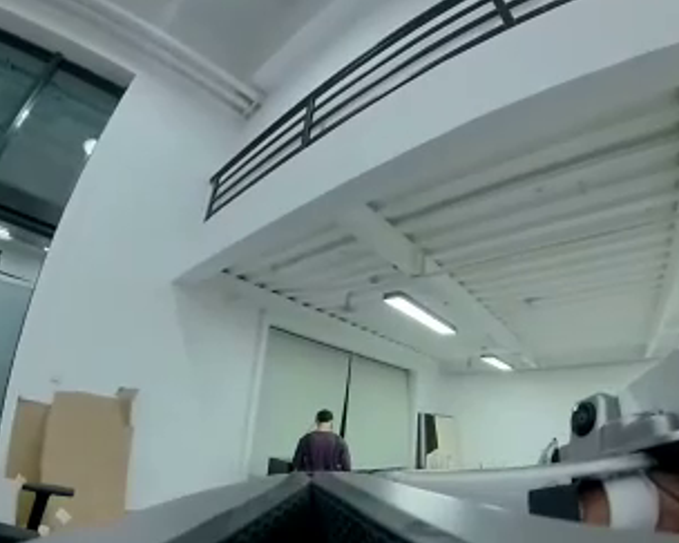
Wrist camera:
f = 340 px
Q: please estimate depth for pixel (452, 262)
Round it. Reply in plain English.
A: The estimated depth of pixel (452, 262) from the camera is 2.9 m.
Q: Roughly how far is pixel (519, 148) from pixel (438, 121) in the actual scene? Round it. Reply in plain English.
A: From pixel (519, 148) to pixel (438, 121) it is 0.6 m.
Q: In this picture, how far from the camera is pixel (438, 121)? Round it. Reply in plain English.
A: From where the picture was taken, pixel (438, 121) is about 1.4 m away.
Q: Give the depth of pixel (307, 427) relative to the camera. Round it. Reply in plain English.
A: The distance between the lens and pixel (307, 427) is 4.1 m.
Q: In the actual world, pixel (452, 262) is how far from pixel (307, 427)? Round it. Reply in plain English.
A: The actual distance between pixel (452, 262) and pixel (307, 427) is close to 2.8 m.
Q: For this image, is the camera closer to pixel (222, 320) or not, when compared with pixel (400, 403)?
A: Yes
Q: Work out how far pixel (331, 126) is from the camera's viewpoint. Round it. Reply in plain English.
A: From the viewpoint of this photo, pixel (331, 126) is 2.4 m away.
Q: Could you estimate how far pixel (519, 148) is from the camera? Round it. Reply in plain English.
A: The distance from the camera to pixel (519, 148) comes out to 1.7 m.
